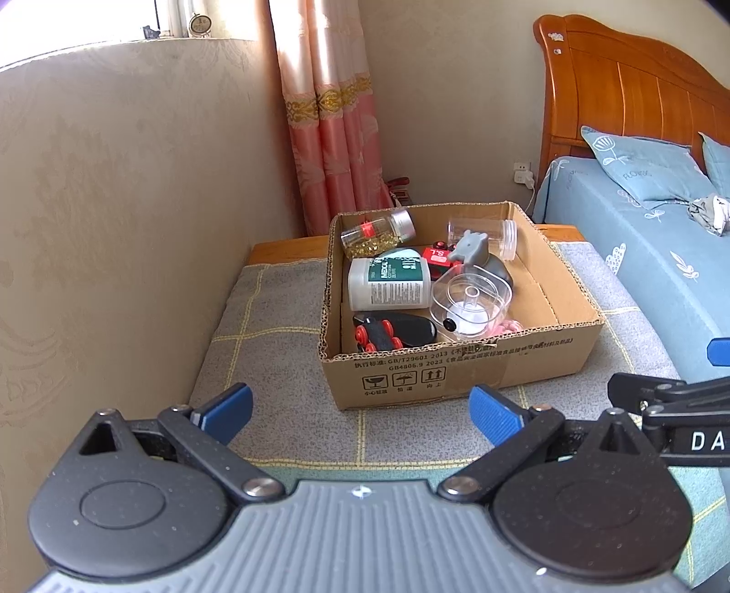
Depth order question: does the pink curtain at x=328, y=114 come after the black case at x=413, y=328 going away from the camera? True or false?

true

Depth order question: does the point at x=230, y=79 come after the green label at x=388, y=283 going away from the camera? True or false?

true

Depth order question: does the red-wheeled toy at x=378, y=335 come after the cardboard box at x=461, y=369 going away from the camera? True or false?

true

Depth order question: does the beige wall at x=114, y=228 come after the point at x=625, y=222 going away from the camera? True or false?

false

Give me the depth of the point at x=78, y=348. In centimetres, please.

18.5 centimetres

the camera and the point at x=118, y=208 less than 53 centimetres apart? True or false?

true

